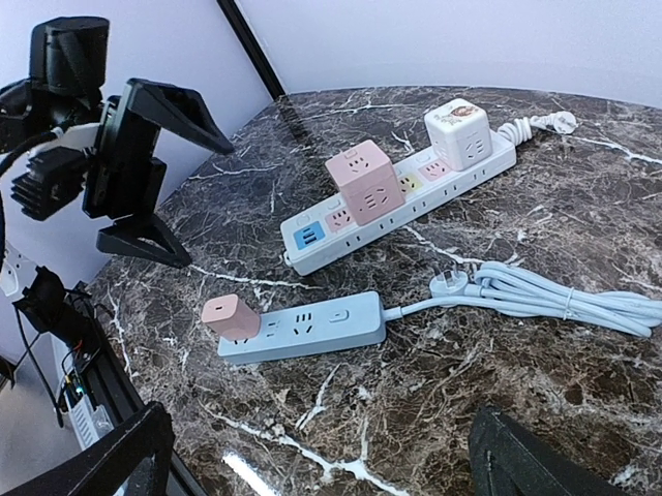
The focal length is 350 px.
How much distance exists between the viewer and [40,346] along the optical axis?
58.6 centimetres

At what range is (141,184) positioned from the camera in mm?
273

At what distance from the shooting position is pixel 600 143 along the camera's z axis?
13.62 inches

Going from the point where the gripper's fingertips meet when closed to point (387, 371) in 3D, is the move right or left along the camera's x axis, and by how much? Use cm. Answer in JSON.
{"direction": "right", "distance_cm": 5.7}

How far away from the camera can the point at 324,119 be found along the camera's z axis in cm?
67.7

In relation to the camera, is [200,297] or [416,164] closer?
[416,164]

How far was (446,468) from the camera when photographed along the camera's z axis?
0.707 feet

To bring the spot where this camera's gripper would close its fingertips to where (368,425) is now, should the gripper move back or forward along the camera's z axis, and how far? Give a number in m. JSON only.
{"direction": "forward", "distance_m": 0.171}

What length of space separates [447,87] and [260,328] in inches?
20.96

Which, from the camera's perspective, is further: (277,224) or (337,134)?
(337,134)

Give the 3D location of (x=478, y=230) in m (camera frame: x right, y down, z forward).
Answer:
(0.165, -0.019, 0.348)

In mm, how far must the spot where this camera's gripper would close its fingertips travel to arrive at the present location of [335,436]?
204

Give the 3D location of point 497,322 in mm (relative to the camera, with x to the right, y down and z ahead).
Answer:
(151, 63, 275)

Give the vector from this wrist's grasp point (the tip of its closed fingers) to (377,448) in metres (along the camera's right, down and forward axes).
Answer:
(0.044, 0.106, 0.155)

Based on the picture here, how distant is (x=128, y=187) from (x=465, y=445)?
337 mm

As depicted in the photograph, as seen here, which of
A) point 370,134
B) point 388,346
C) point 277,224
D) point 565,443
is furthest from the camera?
point 370,134

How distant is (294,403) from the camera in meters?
0.305

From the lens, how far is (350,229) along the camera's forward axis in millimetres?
385

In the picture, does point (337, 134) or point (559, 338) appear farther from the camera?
point (337, 134)

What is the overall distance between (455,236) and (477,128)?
0.388ft

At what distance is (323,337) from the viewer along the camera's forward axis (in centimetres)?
30.9

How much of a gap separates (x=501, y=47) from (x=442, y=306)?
1.565ft

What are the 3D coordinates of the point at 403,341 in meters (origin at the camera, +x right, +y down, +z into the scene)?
(0.074, 0.083, 0.304)

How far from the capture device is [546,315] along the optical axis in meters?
0.239

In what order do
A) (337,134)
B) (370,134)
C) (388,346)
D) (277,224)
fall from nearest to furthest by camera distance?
(388,346) < (277,224) < (370,134) < (337,134)

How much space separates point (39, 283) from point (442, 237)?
579 millimetres

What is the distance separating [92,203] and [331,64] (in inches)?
26.85
